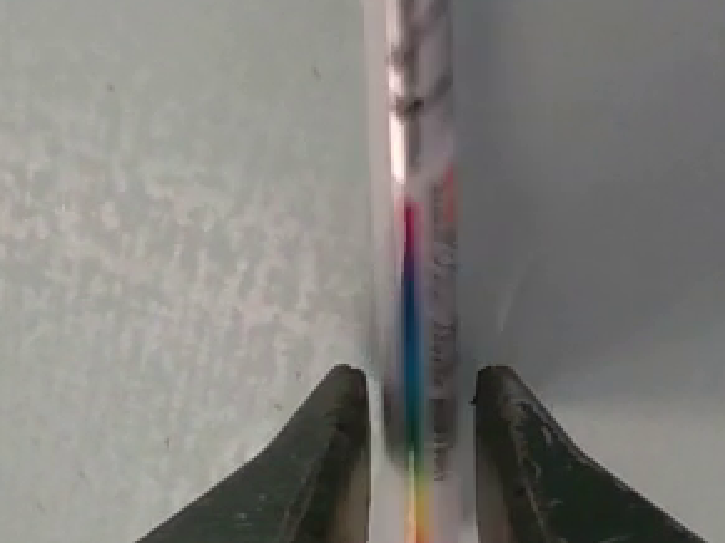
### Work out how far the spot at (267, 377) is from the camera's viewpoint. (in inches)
about 6.3 in

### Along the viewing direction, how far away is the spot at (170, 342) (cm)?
about 16.2 cm

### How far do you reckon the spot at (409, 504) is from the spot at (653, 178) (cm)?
about 5.9 cm

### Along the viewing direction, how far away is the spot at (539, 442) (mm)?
about 110 mm

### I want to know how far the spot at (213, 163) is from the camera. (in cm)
about 14.6 cm

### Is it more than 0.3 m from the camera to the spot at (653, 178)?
no

